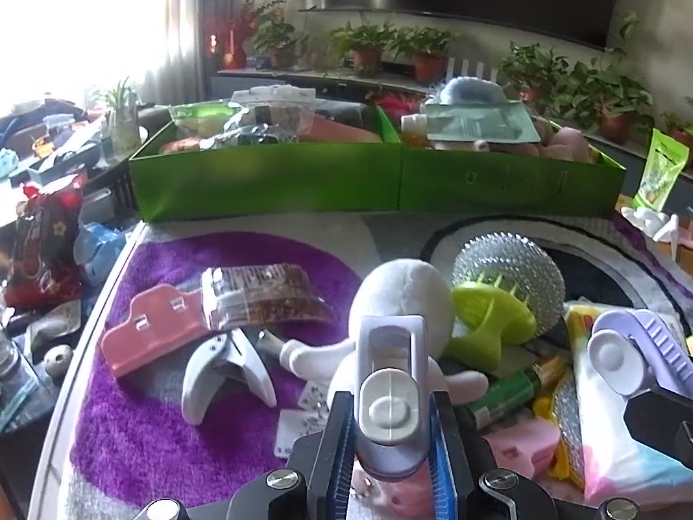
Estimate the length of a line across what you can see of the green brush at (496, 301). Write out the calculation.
Actual size ≈ 6.6 cm
Opposite edges: (453, 299), (561, 305)
Size in the image = √((561 − 453)² + (305 − 299)²) = 108 px
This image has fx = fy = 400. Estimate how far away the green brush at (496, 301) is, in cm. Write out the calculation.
Distance from the camera = focal length × actual size ÷ size in the image = 400 × 6.6 ÷ 108 = 24.4 cm
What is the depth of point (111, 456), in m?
0.165
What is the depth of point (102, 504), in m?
0.143
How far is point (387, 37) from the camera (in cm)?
156.4
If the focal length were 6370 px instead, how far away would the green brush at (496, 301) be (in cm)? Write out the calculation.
Distance from the camera = focal length × actual size ÷ size in the image = 6370 × 6.6 ÷ 108 = 389.3 cm
